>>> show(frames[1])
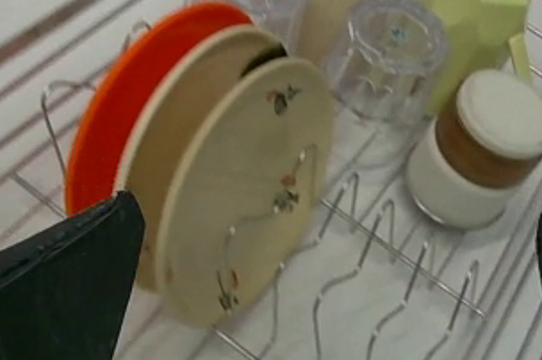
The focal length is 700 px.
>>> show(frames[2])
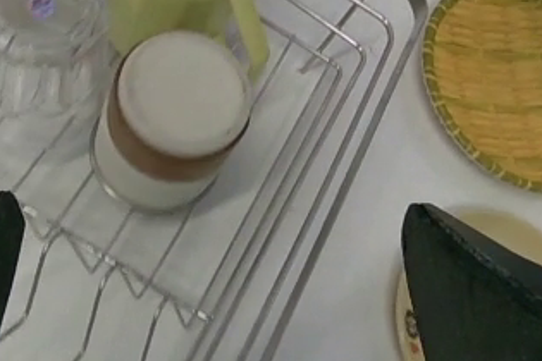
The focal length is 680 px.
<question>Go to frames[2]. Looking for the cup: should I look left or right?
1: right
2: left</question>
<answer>2</answer>
